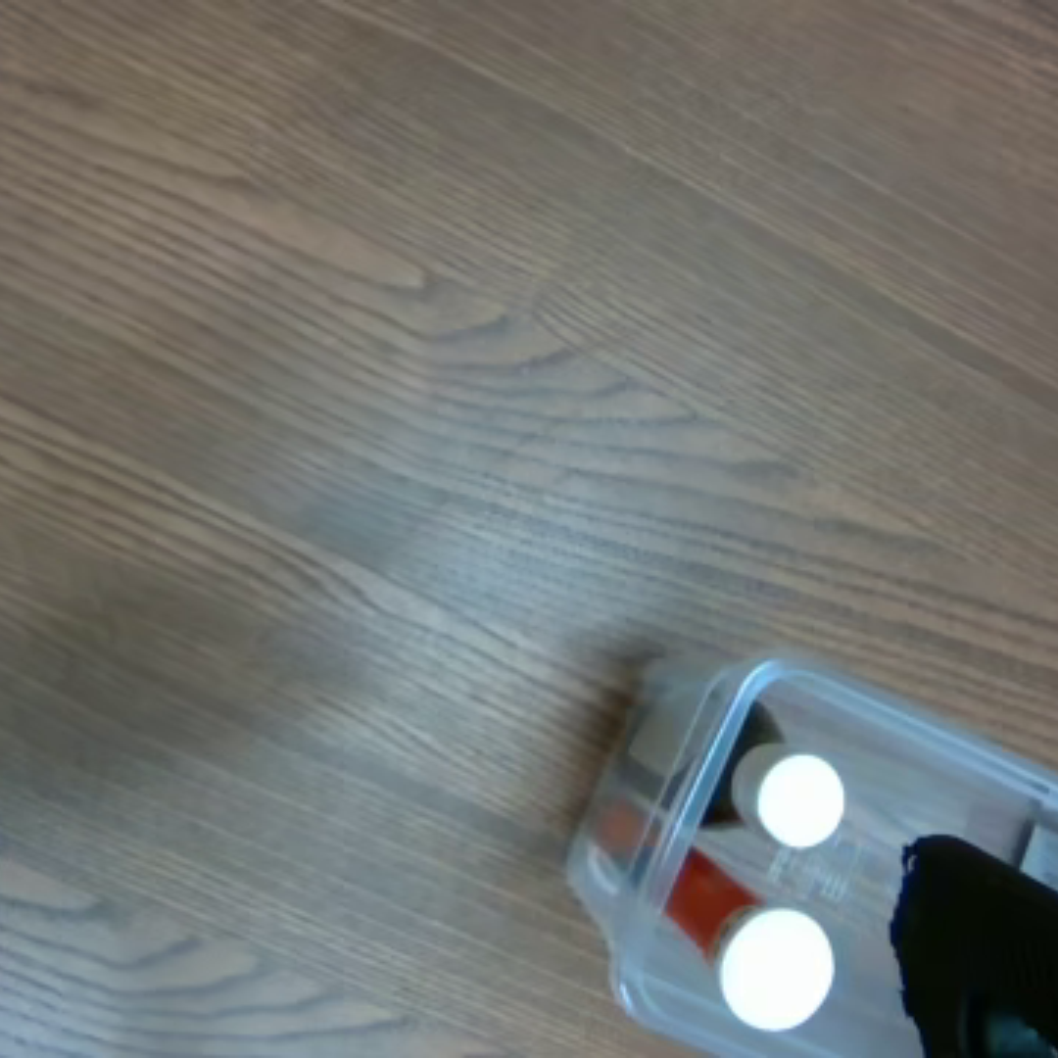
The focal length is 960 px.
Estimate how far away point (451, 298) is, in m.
0.40
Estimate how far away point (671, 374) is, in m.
0.42
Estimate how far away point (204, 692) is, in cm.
38.0
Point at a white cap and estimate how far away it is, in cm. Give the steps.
Location: (774, 950)
Edges: (718, 969), (833, 969)
Size in pixels = 833 − 718 = 115 px
Physical size ≈ 3.4 cm
Depth = focal length × physical size / size in pixels = 960 × 3.4 / 115 = 28.4 cm
